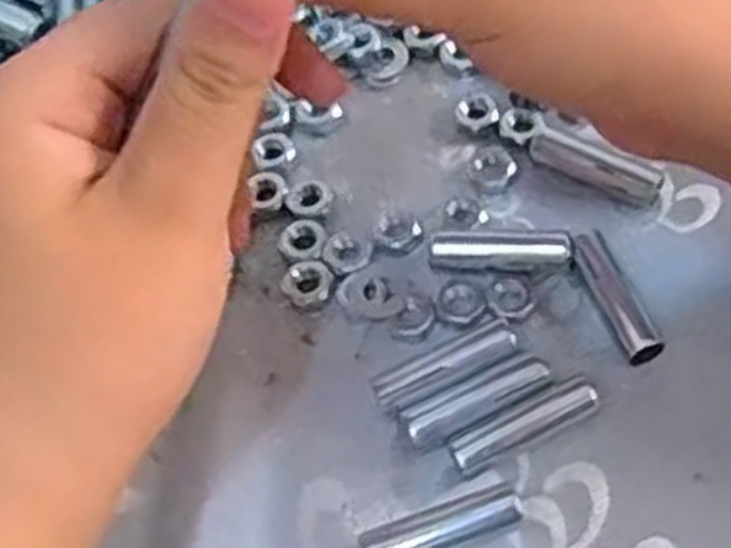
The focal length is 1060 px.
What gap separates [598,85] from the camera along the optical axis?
8.32 inches

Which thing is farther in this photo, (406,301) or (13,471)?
(406,301)

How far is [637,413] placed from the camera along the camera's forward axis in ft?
0.883

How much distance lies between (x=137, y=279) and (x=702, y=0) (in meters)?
0.124

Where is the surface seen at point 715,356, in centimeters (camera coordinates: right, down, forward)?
(9.3, 2.2, 27.2)

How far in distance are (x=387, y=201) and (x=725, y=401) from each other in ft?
0.366

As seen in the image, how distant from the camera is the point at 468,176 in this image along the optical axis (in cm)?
30.9

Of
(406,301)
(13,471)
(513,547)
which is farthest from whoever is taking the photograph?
(406,301)

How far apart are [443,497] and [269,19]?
126mm

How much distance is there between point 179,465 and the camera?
0.284 metres

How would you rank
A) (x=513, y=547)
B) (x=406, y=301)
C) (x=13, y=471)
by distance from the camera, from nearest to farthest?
1. (x=13, y=471)
2. (x=513, y=547)
3. (x=406, y=301)

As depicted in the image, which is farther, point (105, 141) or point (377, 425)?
point (377, 425)

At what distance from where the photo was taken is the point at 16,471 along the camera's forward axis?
20.1 centimetres

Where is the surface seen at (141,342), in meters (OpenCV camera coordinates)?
(-0.041, 0.013, 0.210)

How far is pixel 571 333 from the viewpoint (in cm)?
28.1

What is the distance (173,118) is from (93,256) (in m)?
0.030

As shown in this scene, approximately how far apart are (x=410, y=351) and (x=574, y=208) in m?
0.064

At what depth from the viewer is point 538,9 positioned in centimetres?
20.7

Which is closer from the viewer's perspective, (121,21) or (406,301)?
(121,21)

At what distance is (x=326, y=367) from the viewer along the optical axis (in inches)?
11.37

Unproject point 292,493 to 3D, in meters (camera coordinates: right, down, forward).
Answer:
(-0.017, 0.055, 0.274)

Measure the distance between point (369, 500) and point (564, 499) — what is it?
49 millimetres

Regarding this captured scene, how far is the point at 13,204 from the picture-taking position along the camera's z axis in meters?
0.208
